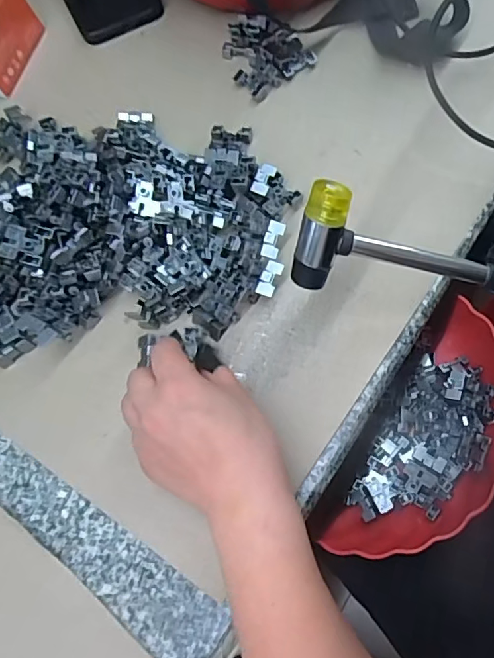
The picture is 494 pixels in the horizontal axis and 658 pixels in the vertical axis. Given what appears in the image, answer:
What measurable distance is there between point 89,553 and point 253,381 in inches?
5.98

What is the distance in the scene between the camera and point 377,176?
40.4 centimetres

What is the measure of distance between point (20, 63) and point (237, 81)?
203 millimetres

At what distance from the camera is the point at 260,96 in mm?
455

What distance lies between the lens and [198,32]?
0.506 m

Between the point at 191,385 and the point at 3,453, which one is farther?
the point at 3,453

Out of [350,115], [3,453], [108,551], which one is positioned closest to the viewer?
[108,551]

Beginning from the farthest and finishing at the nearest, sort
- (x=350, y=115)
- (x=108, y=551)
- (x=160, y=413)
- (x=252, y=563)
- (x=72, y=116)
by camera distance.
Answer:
(x=72, y=116)
(x=350, y=115)
(x=108, y=551)
(x=160, y=413)
(x=252, y=563)

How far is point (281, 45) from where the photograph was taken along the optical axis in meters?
0.462

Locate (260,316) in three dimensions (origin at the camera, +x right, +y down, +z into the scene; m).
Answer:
(0.016, -0.005, 0.377)

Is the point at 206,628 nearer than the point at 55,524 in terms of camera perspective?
Yes

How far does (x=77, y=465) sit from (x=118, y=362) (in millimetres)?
75

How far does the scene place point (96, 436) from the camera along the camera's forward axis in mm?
368

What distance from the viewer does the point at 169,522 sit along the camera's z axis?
334 millimetres

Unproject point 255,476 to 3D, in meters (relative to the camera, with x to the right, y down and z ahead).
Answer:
(0.009, 0.084, 0.276)

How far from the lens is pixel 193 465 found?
0.940 ft

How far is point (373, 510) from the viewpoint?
40.8 cm

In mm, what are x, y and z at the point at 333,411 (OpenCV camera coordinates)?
(64, 60, 337)

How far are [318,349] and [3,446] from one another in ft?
0.753

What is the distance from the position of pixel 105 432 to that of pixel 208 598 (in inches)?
5.14

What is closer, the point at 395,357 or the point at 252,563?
the point at 252,563

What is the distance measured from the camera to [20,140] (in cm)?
47.4

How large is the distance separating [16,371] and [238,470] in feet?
0.675
